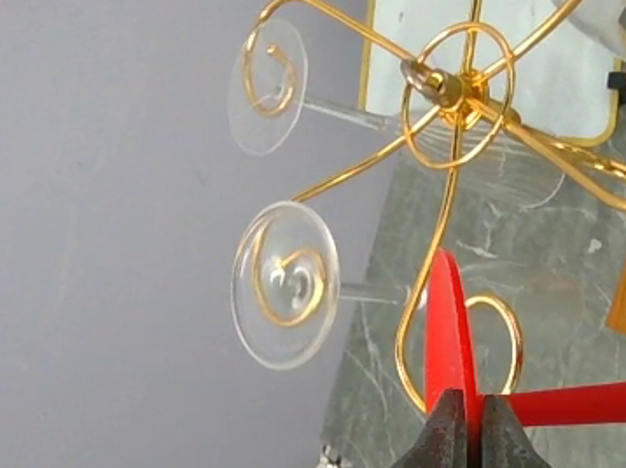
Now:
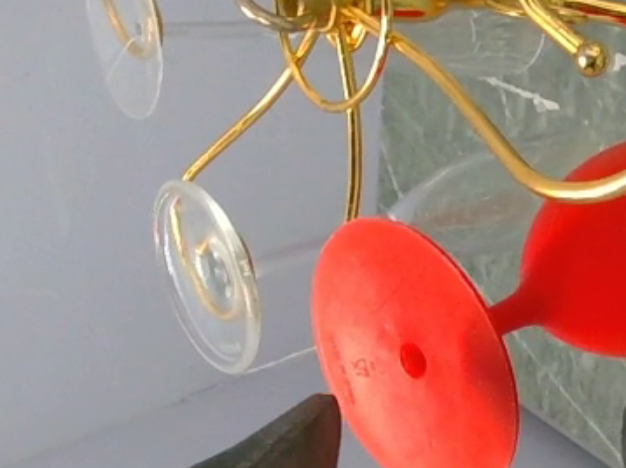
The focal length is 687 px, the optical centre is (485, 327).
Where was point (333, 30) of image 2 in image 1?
[454, 113]
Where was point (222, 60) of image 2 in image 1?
[246, 190]
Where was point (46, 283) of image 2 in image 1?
[20, 350]
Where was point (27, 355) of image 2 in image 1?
out of view
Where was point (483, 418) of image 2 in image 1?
moved
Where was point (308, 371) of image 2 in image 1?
out of view
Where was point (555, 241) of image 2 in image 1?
moved
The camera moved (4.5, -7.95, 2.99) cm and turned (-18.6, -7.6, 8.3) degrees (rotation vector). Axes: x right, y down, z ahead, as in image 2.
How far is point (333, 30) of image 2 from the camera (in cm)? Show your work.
Match in image 1: (454, 113)
Lens distortion: small
Without the rotation = (454, 113) rotated by (18.6, 7.6, -8.3) degrees = (494, -168)
Parallax in y = -168 - 30 = -198 px
Pixels from centre = -168 - 327 = -495 px
Depth = (focal length * move down - pixels from centre * move ahead) / parallax = (687 * (-7.95) - (-495) * 2.99) / (-198) = (-5461.65 - (-1480.05)) / (-198) = -3981.6 / (-198) = 20.1 cm
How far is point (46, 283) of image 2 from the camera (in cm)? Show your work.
Match in image 1: (20, 350)
Lens distortion: too large to triangulate
Estimated depth ≈ 53.6 cm
